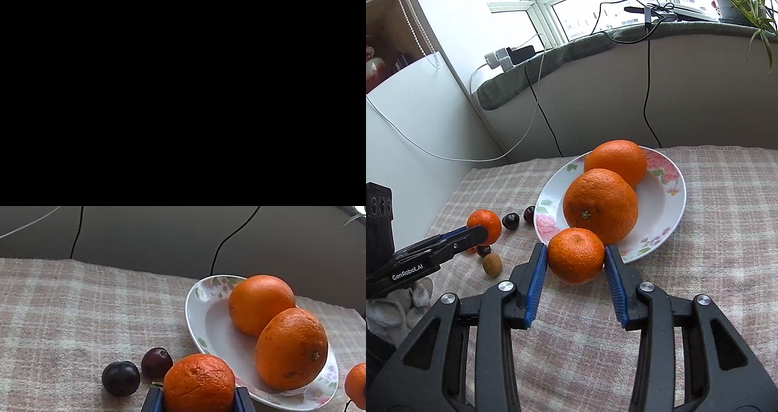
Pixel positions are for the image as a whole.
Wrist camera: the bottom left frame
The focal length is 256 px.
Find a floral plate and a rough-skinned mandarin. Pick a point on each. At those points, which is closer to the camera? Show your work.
Floral plate: at (207, 319), depth ~ 24.9 cm
Rough-skinned mandarin: at (199, 398), depth ~ 10.6 cm
Compare the depths: 10.6 < 24.9
Answer: rough-skinned mandarin
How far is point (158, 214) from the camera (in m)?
0.367
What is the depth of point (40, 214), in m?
0.305
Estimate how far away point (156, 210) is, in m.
0.362
